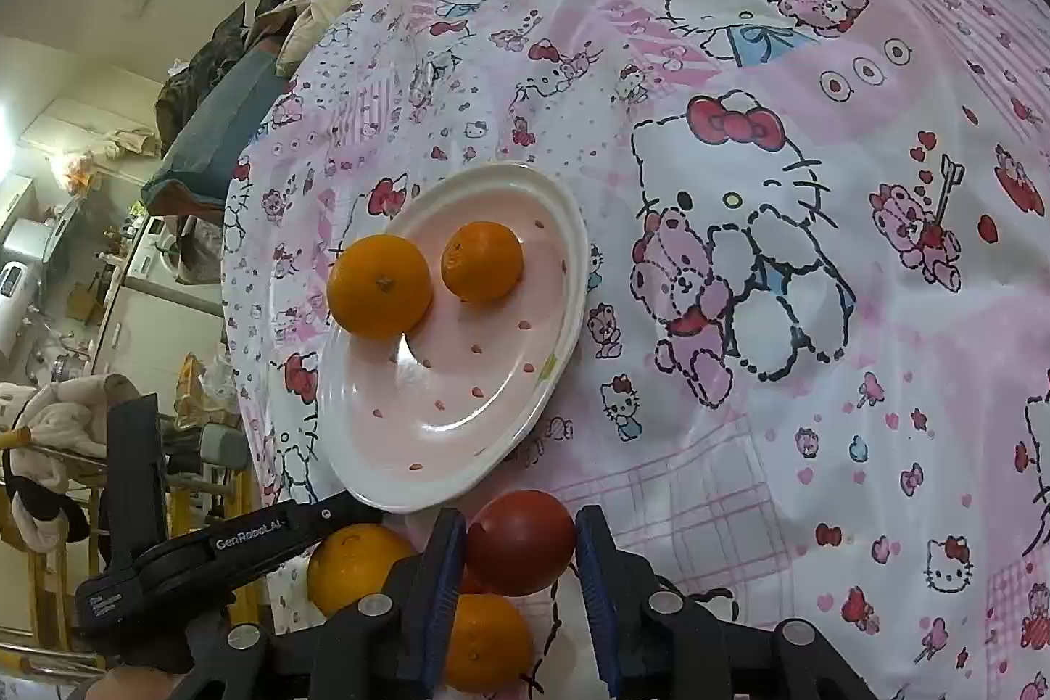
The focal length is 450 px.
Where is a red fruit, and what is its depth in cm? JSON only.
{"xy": [520, 541], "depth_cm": 11.0}
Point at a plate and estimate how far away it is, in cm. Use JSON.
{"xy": [423, 410], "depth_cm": 24.5}
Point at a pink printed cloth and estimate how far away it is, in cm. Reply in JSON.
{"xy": [837, 155], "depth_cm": 12.4}
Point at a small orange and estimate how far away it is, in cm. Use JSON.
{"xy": [378, 289], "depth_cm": 23.2}
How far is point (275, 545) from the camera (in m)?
0.168
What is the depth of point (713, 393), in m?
0.144
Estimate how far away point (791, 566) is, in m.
0.111
